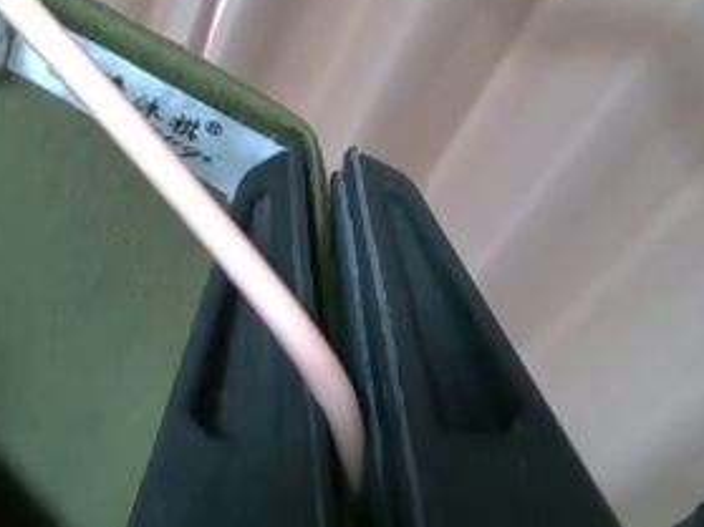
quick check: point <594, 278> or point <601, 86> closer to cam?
That's point <601, 86>.

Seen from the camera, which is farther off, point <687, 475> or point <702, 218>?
It's point <687, 475>.

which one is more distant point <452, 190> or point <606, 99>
I'd go with point <452, 190>.

